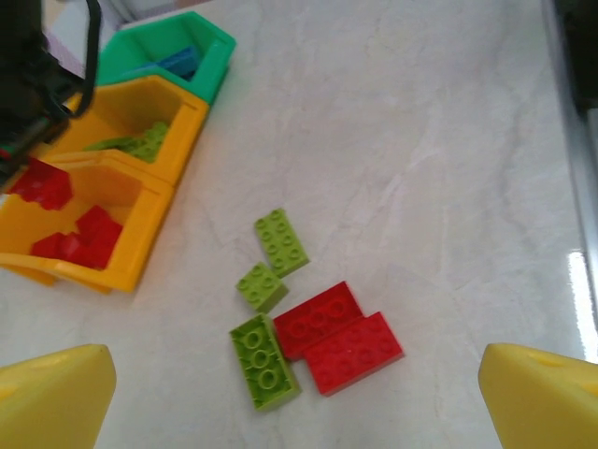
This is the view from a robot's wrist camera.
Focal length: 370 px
Using screen coordinates where y increases downward, is the dy needed to move a cursor from the blue brick at (179, 64) to the long lime green brick at (264, 362) positive or negative? positive
To crop the blue brick at (179, 64) out of the photo while keeping the long lime green brick at (264, 362), which edge should you trim from: bottom or top? top
If the true camera distance of the blue brick at (179, 64) were mistakenly recorded as the distance of the long lime green brick at (264, 362), would the recorded value for the long lime green brick at (264, 362) be too low or too high? too high
